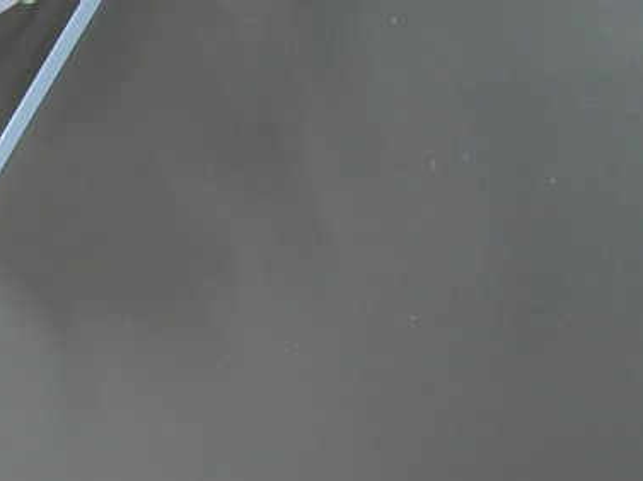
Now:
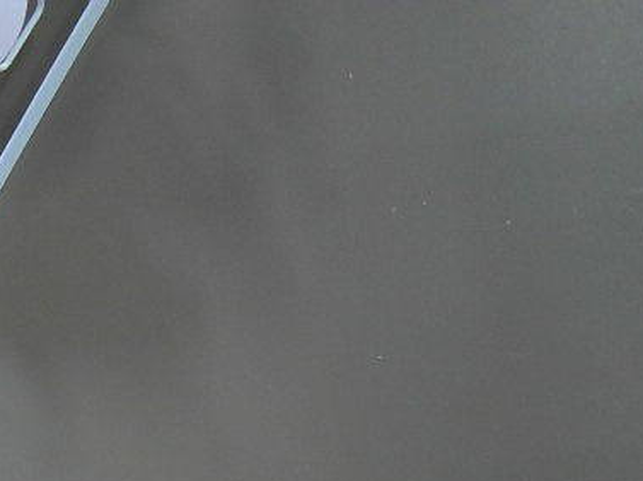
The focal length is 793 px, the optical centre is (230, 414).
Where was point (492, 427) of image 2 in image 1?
[526, 394]
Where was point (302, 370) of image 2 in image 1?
[332, 329]
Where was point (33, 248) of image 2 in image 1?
[56, 191]
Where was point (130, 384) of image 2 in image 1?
[153, 337]
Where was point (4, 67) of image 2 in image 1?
[30, 1]
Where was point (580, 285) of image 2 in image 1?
[626, 250]
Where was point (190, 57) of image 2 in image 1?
out of view
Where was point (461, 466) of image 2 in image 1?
[492, 433]
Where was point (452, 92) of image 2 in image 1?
[501, 41]
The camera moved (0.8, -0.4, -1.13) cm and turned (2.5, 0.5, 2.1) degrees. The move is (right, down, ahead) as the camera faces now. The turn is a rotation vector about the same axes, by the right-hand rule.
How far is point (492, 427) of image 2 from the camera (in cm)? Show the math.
Match in image 1: (526, 394)
Lens distortion: small
Corrected for the turn = (526, 394) rotated by (-2.5, -0.5, -2.1) degrees = (518, 418)
Parallax in x = 518 - 492 = 26 px
Pixels from centre = 518 - 230 = 288 px
Depth = (focal length * move right - pixels from centre * move ahead) / parallax = (793 * 0.8 - 288 * (-1.13)) / 26 = (634.4 - (-325.44)) / 26 = 959.84 / 26 = 36.9 cm
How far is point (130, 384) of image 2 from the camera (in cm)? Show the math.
Match in image 1: (153, 337)
Lens distortion: small
Corrected for the turn = (153, 337) rotated by (-2.5, -0.5, -2.1) degrees = (144, 375)
Parallax in x = 144 - 130 = 14 px
Pixels from centre = 144 - 230 = -86 px
Depth = (focal length * move right - pixels from centre * move ahead) / parallax = (793 * 0.8 - (-86) * (-1.13)) / 14 = (634.4 - 97.18) / 14 = 537.22 / 14 = 38.4 cm
